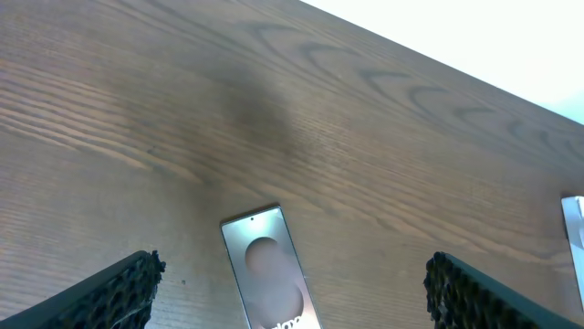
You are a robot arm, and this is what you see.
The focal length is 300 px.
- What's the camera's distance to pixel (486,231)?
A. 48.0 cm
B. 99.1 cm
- A. 48.0 cm
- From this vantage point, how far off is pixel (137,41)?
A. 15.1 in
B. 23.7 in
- A. 15.1 in
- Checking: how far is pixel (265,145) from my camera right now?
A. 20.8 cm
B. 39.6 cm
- B. 39.6 cm
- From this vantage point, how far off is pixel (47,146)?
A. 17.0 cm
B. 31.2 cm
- B. 31.2 cm
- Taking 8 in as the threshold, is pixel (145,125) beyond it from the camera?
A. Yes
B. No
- A. Yes
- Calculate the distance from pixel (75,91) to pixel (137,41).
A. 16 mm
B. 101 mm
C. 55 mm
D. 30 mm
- B. 101 mm
